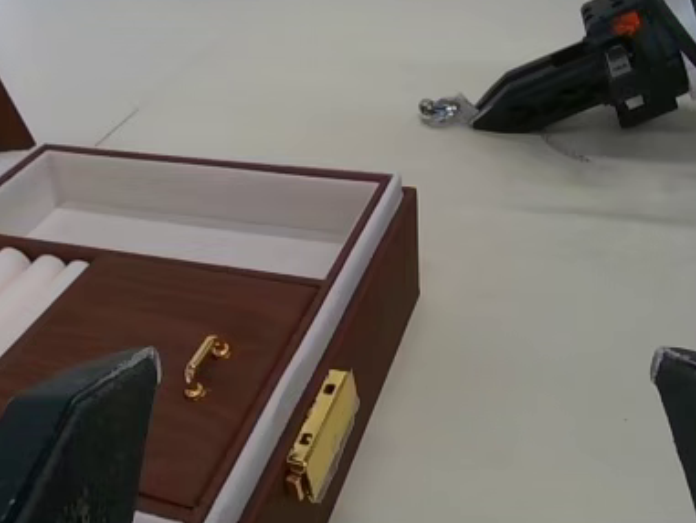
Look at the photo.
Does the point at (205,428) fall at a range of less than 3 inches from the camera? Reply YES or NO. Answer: NO
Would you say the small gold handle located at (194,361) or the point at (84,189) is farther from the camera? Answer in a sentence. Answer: The point at (84,189) is the more distant one.
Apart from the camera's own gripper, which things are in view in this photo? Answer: In view are a brown box with a pale lining, a gold handle, a gold latch, a black mechanical device with a shiny metal item at its tip, and a pale surface.
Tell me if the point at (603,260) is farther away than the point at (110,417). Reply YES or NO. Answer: YES
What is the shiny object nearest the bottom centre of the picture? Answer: A gold metal latch
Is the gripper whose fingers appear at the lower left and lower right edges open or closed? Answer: The gripper is open.
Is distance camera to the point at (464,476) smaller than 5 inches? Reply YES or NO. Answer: NO
